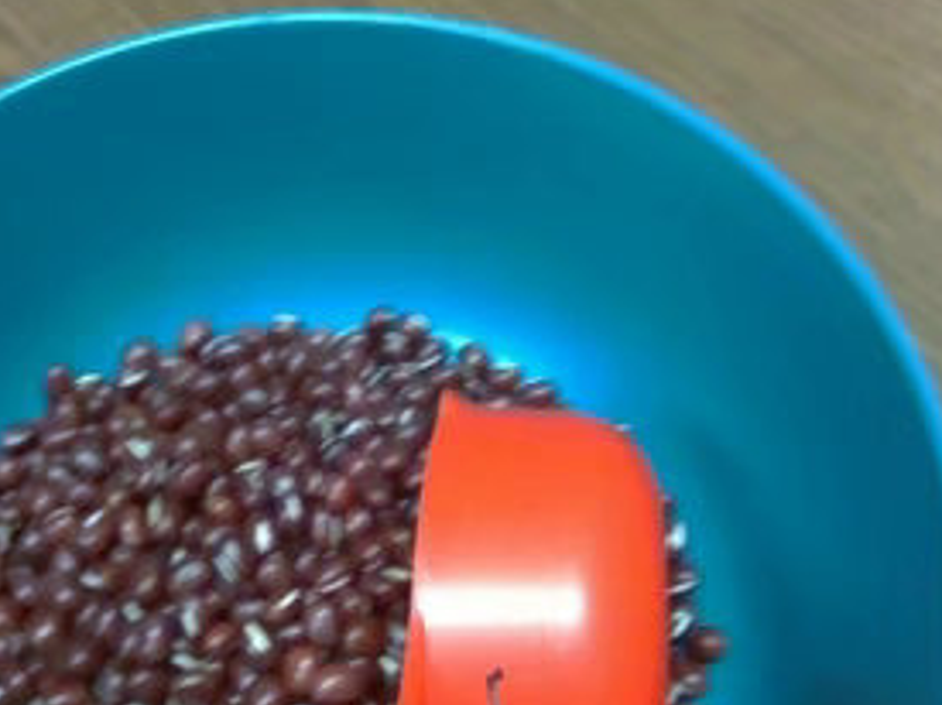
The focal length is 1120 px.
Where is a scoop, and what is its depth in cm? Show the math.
Position in the image: (536, 665)
Edges: (408, 626), (667, 657)
Apparent span = √((667 − 408)² + (657 − 626)²) = 261 px
Physical span ≈ 3.1 cm
Distance from the camera = focal length × physical span / apparent span = 1120 × 3.1 / 261 = 13.3 cm
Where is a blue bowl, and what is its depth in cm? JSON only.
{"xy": [320, 165], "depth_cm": 19.9}
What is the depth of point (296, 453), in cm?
19.7
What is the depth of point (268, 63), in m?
0.183
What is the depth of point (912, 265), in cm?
28.6
